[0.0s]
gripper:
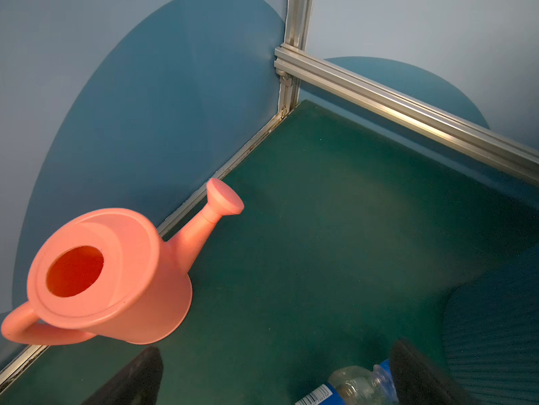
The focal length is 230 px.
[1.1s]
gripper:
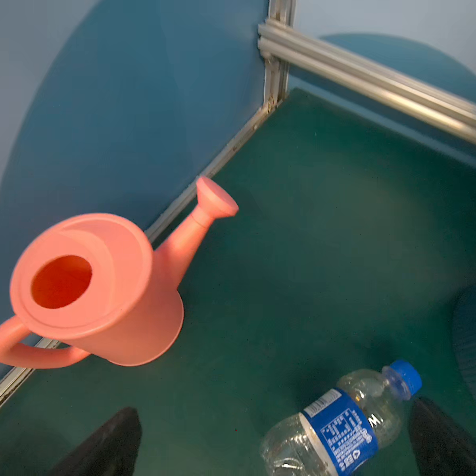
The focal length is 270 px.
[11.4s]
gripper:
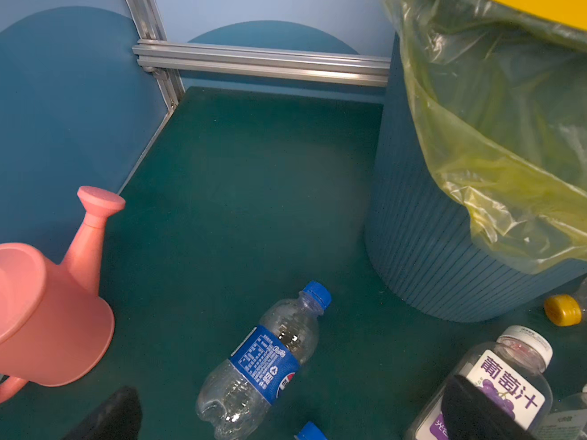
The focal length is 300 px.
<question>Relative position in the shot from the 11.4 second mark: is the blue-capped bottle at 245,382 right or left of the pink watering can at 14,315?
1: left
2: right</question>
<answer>2</answer>
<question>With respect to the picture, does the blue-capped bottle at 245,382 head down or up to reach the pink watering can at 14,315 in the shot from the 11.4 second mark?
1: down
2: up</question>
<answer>2</answer>
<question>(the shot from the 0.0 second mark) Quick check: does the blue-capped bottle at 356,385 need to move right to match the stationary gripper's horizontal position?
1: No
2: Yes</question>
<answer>1</answer>
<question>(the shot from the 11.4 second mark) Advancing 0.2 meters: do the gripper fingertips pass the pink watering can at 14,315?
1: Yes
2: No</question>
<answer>1</answer>
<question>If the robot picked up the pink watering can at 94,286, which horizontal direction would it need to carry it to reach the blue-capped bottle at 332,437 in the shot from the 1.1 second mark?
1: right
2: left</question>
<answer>1</answer>
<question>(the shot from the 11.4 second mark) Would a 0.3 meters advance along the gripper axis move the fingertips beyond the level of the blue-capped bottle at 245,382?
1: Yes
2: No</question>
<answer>1</answer>
